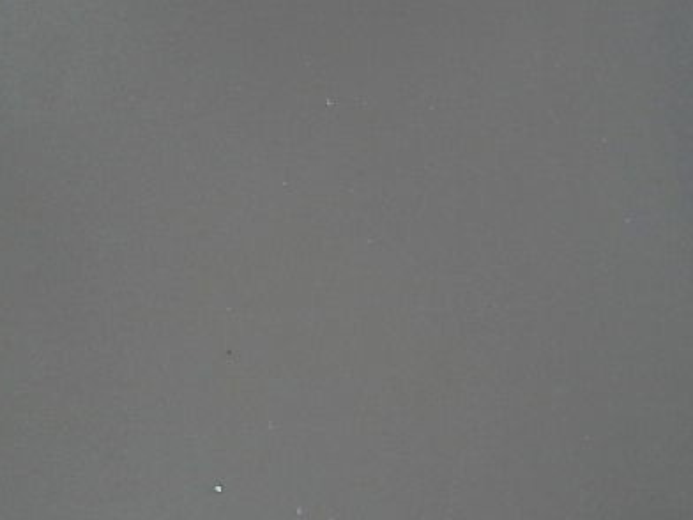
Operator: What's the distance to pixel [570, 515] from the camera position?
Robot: Approximately 0.353 m
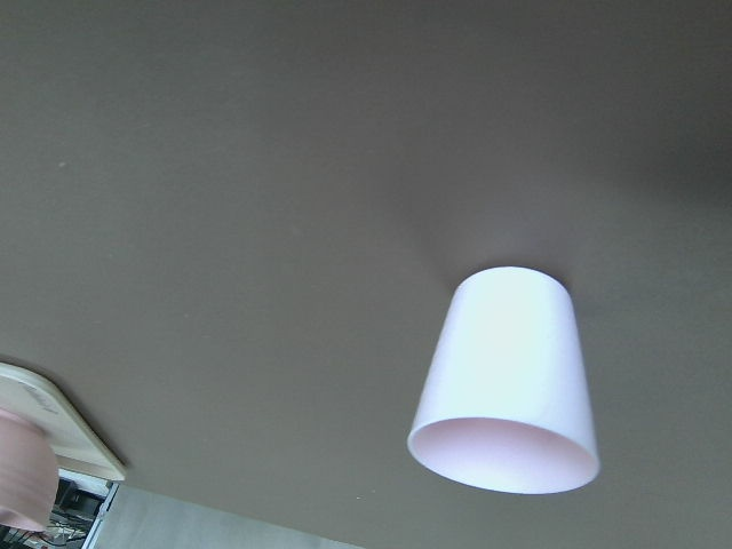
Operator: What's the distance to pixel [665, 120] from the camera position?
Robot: Approximately 0.166 m
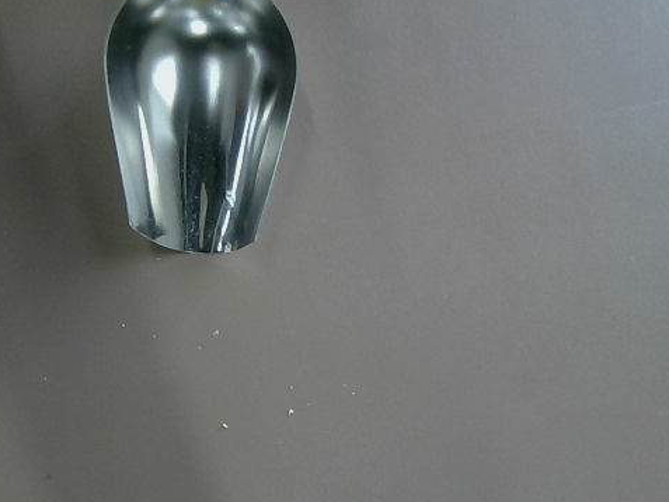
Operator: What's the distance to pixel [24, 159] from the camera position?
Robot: Approximately 0.361 m
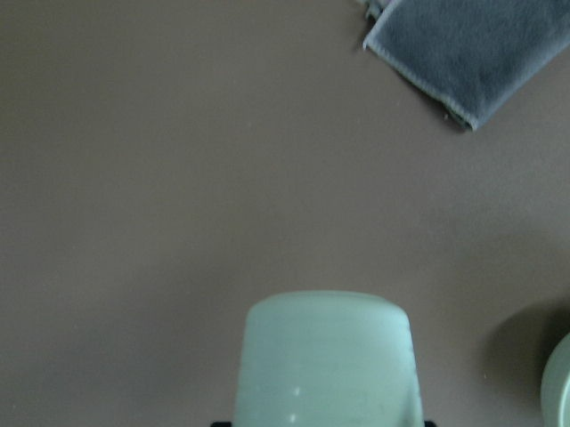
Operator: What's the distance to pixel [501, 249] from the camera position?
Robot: Approximately 0.311 m
